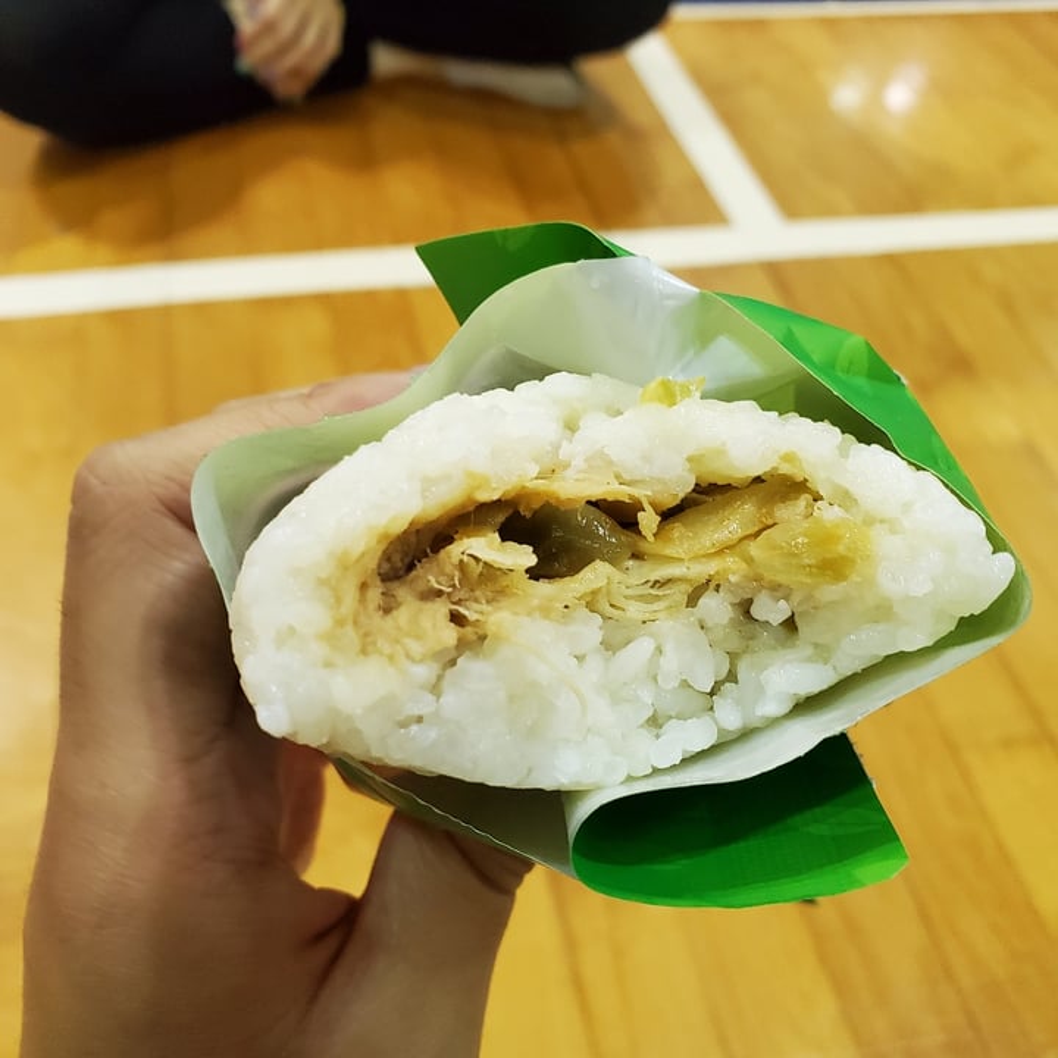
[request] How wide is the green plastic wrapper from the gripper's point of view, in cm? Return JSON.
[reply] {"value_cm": 8.4}
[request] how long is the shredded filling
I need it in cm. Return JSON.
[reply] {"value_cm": 5.7}
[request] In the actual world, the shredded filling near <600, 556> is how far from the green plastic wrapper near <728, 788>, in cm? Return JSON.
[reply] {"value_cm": 3.4}
